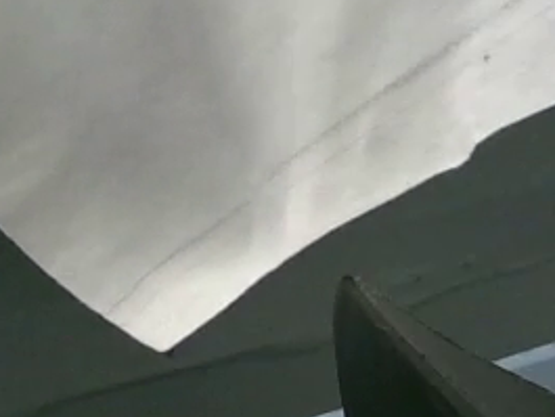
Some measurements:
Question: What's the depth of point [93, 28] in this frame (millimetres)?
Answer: 117 mm

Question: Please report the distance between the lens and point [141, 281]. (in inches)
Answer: 6.1 in

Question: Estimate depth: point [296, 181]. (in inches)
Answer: 6.2 in

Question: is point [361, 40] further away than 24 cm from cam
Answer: no

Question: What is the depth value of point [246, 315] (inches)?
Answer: 7.2 in

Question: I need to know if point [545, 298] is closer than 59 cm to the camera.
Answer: yes

